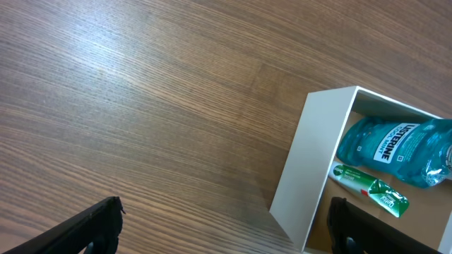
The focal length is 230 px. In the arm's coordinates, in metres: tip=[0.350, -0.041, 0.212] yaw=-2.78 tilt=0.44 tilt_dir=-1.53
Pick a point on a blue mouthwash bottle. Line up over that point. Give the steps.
Blue mouthwash bottle: pixel (404, 149)
Spot straight below the gripper: (201, 145)
Offset right in the picture ≈ 0.208 m
Offset up in the picture ≈ 0.006 m
Picture right, in the arm's axes = (cos(yaw), sin(yaw)) = (cos(-2.78), sin(-2.78)) = (-0.935, -0.354)
Picture up, in the arm's axes = (-sin(yaw), cos(yaw)) = (0.354, -0.935)
Move = offset right × picture right + offset up × picture up = 0.208 × (-0.935, -0.354) + 0.006 × (0.354, -0.935) = (-0.192, -0.079) m
New position = tip + move = (0.350, -0.041) + (-0.192, -0.079) = (0.158, -0.120) m
Length of the move = √((-0.192)² + (-0.079)²) = 0.208 m
Lined up before the move (within 0.02 m)? 0.208 ≥ 0.02, so no
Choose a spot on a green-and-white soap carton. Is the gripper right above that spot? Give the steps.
Green-and-white soap carton: pixel (361, 183)
Spot straight below the gripper: (201, 145)
Offset right in the picture ≈ 0.184 m
Offset up in the picture ≈ -0.037 m
Picture right, in the arm's axes = (cos(yaw), sin(yaw)) = (cos(-2.78), sin(-2.78)) = (-0.935, -0.354)
Picture up, in the arm's axes = (-sin(yaw), cos(yaw)) = (0.354, -0.935)
Move = offset right × picture right + offset up × picture up = 0.184 × (-0.935, -0.354) + (-0.037) × (0.354, -0.935) = (-0.185, -0.031) m
New position = tip + move = (0.350, -0.041) + (-0.185, -0.031) = (0.165, -0.072) m
Length of the move = √((-0.185)² + (-0.031)²) = 0.188 m
Lined up (within 0.02 m)? 0.188 ≥ 0.02, so no
